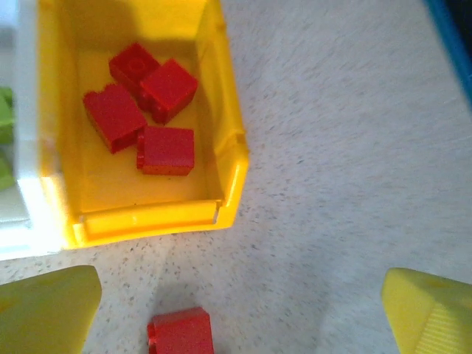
From the tips of the fingers, how far forward along the approach axis is the yellow-orange bin at (104, 202)?
1) 26 cm
2) 12 cm
2
If I wanted my jaws lined up with the yellow-orange bin at (104, 202), how far would I slide sideways?
1) left 11 cm
2) right 11 cm
1
